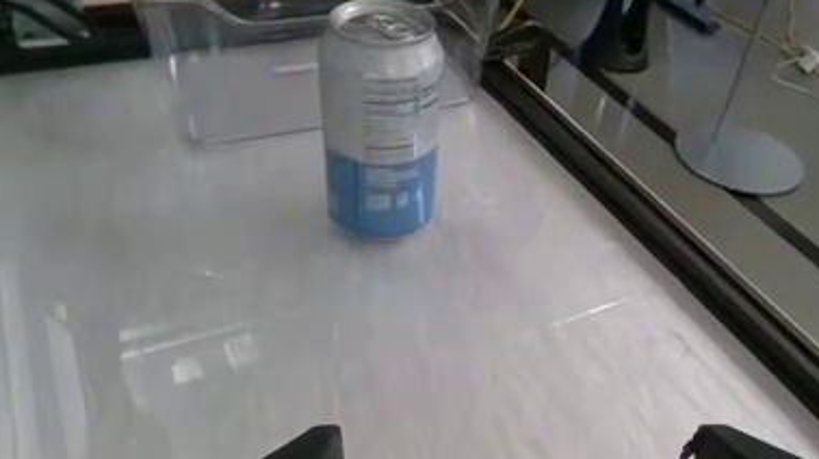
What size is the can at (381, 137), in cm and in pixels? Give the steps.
True size ≈ 12.6 cm
Endpoints: (381, 1), (381, 237)
Apparent size = 237 - 1 = 236 px
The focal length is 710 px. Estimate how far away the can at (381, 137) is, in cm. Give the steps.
Distance from the camera = focal length * true size / apparent size = 710 * 12.6 / 236 = 37.9 cm
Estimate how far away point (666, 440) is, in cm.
34.1
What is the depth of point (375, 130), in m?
0.367
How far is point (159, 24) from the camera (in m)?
0.424
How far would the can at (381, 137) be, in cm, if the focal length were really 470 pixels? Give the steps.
Distance from the camera = focal length * true size / apparent size = 470 * 12.6 / 236 = 25.1 cm
